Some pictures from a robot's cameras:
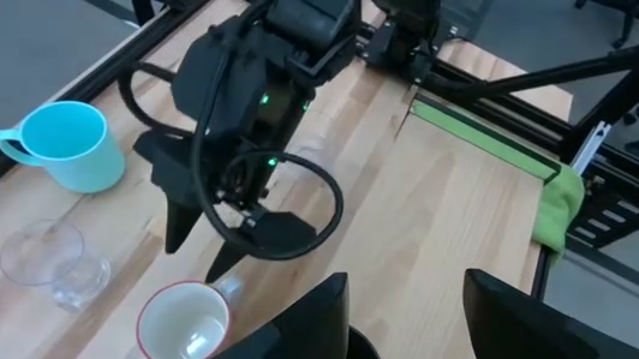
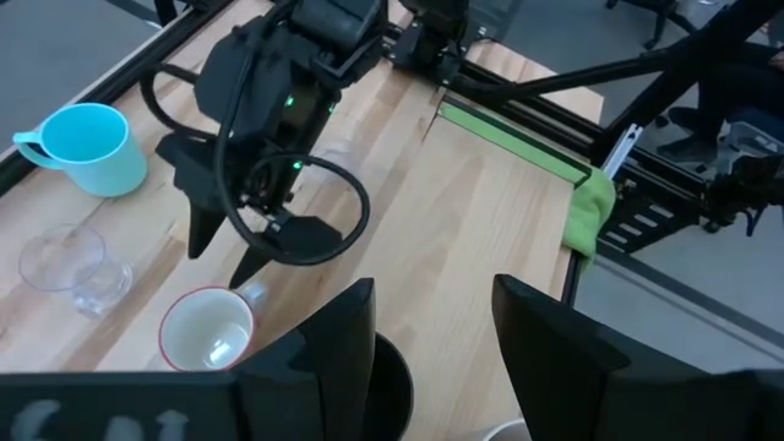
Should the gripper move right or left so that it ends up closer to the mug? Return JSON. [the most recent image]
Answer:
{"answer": "left"}
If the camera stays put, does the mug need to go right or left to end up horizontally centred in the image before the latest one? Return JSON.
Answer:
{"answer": "right"}
